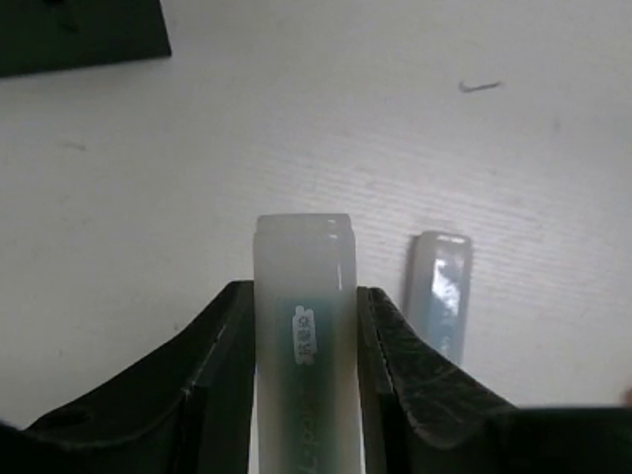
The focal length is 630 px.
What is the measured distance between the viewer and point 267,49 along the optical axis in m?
0.26

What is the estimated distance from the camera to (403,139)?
26.7 cm

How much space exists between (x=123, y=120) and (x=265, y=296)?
141 mm

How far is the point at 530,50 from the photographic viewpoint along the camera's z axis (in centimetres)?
28.0

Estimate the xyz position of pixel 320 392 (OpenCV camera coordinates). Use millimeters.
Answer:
(1, 35, 141)

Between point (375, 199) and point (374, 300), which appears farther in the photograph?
point (375, 199)

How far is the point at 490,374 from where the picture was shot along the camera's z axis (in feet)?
0.85

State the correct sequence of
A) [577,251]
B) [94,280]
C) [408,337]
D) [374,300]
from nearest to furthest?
[408,337] < [374,300] < [94,280] < [577,251]

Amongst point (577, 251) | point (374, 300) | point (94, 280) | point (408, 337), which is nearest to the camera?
point (408, 337)

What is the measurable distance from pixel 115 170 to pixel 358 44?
4.48 inches

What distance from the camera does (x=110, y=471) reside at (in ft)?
0.16

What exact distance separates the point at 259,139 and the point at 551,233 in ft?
0.43

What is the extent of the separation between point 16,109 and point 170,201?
70 millimetres

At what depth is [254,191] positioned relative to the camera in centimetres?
25.6

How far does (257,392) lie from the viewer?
147mm

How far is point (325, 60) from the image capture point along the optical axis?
10.52 inches

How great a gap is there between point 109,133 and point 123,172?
17 mm

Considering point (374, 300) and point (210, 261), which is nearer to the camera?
point (374, 300)

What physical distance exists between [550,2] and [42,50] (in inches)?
8.56

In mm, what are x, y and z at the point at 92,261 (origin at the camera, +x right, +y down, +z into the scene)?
(-86, 9, 245)

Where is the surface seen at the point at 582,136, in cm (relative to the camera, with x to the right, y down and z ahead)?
(11.9, -4.5, 27.8)

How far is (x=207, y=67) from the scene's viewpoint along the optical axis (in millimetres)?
260

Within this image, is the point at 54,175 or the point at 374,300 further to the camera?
the point at 54,175
